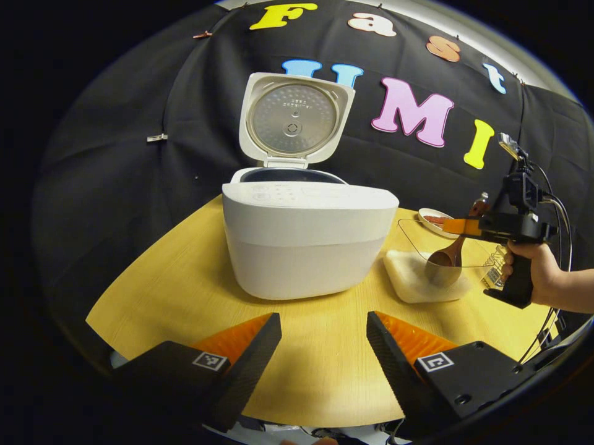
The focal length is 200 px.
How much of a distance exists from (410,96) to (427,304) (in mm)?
842

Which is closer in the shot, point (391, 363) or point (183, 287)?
point (391, 363)

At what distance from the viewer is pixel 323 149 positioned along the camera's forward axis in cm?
43.6

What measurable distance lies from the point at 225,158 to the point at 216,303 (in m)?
0.682

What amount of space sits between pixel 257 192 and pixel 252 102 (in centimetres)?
28.8

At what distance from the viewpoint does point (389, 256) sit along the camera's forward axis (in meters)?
0.375

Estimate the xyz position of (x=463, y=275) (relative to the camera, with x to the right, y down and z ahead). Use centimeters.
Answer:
(28.4, 10.6, 23.9)

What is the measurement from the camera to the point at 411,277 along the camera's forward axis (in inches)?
12.03

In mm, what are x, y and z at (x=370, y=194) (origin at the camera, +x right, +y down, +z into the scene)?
(86, -38, 222)

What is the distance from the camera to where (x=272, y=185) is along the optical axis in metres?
0.209

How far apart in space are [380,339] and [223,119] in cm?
87.8

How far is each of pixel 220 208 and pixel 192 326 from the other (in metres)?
0.396

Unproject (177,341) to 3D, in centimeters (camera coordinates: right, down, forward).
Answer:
(-17.0, 17.8, 18.4)

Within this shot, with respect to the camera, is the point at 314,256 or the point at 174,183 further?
the point at 174,183

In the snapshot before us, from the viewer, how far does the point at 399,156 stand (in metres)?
0.687

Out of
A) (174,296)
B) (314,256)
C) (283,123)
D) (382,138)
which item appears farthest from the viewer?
(382,138)

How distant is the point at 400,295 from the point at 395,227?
348mm

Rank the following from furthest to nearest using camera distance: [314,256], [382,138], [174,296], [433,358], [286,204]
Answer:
[382,138] > [174,296] > [314,256] > [286,204] > [433,358]

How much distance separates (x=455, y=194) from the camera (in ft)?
2.303

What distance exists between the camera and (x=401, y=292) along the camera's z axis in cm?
29.0

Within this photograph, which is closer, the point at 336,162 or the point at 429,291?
the point at 429,291

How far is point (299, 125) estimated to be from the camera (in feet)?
1.293

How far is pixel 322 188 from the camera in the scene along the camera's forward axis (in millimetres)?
216
